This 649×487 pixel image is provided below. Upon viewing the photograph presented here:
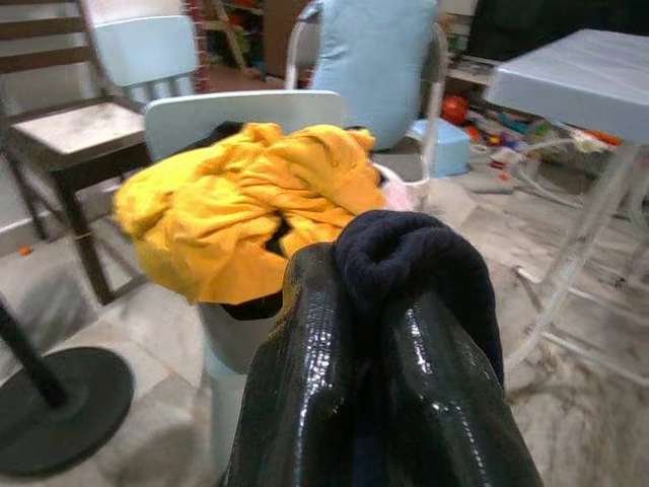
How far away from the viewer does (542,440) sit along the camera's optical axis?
3.010 feet

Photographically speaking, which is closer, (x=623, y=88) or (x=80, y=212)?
(x=623, y=88)

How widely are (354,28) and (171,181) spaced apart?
796mm

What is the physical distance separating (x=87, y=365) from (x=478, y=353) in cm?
111.2

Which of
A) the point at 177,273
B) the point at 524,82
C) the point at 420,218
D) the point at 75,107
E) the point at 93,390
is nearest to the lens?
the point at 420,218

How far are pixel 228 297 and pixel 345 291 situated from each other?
37.9 centimetres

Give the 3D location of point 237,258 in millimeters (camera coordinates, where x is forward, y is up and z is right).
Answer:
(426, -16, -96)

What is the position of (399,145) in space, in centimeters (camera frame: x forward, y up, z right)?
(115.7, 27.2, 19.0)

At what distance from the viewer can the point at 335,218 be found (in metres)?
0.479

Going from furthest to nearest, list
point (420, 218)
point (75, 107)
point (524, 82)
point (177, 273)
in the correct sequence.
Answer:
point (75, 107) > point (524, 82) > point (177, 273) > point (420, 218)

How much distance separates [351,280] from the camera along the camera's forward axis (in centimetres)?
7.1

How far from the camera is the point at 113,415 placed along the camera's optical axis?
2.898 feet

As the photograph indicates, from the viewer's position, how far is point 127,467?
83.7cm

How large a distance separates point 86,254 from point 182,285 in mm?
768

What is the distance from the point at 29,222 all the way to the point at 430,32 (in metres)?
1.320

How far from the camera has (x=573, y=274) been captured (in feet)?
3.092

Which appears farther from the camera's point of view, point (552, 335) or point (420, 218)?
point (552, 335)

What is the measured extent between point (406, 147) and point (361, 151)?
691 millimetres

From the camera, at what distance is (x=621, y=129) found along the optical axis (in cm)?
49.2

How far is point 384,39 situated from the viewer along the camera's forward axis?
1.060m

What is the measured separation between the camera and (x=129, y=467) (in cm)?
83.8

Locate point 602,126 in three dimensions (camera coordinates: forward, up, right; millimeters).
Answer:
(501, 142, 329)

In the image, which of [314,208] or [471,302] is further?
[314,208]
